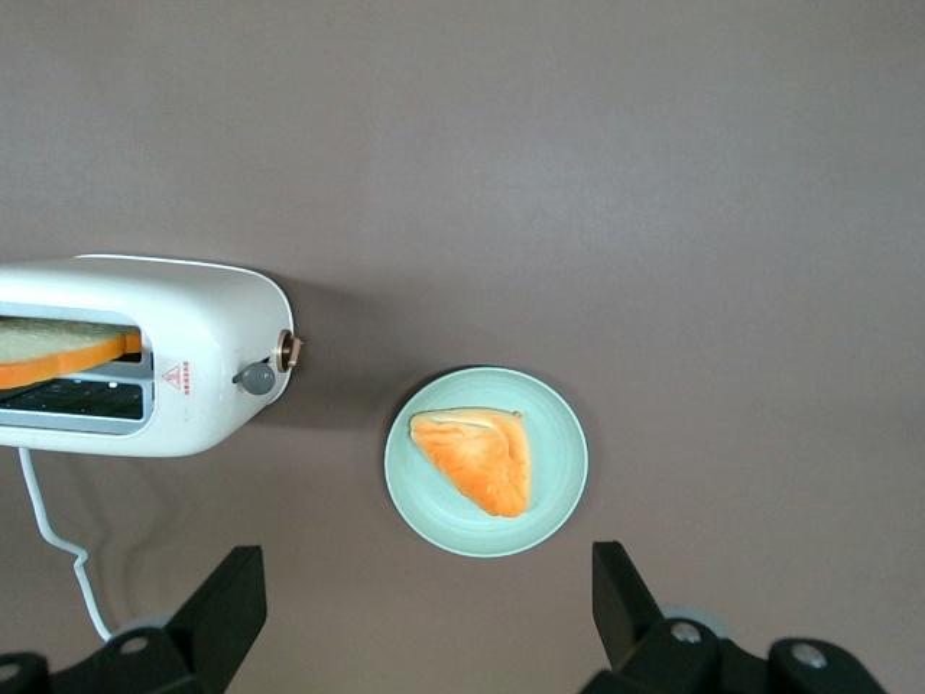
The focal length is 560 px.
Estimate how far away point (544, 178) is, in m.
0.518
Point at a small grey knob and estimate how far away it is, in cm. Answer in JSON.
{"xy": [257, 379], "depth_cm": 40.1}
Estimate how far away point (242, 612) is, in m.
0.125
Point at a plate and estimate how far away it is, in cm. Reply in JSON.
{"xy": [431, 506], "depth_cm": 57.4}
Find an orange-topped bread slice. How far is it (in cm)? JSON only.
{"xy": [477, 444], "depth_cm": 52.3}
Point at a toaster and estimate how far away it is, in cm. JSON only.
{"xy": [217, 357], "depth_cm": 38.7}
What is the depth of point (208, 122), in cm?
50.6
